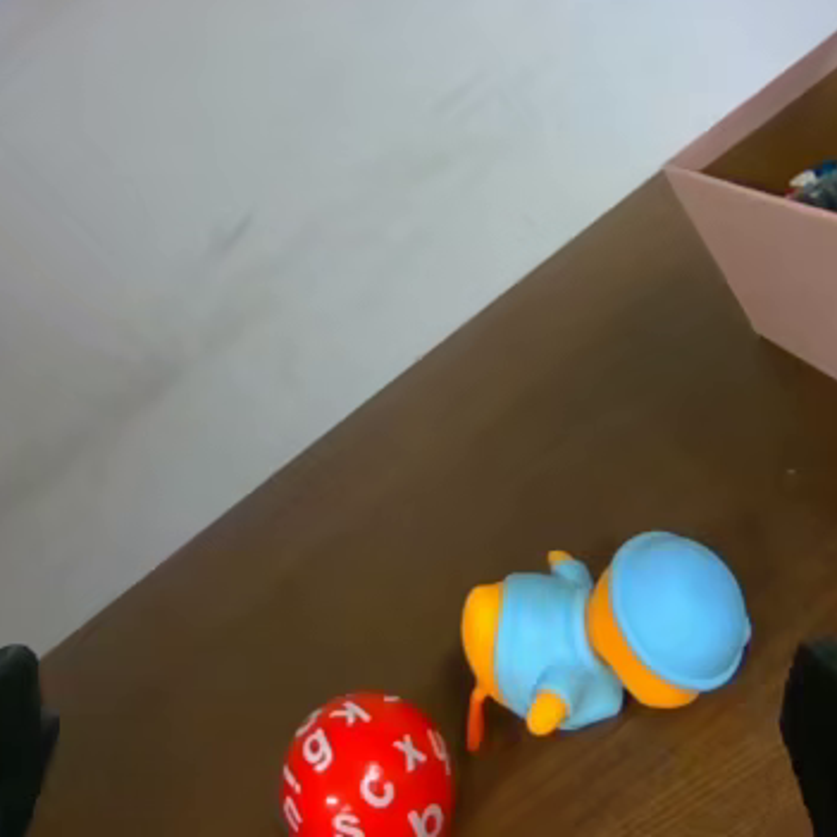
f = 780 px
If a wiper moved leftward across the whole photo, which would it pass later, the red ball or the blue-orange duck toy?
The red ball
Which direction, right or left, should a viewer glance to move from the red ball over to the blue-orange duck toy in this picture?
Right
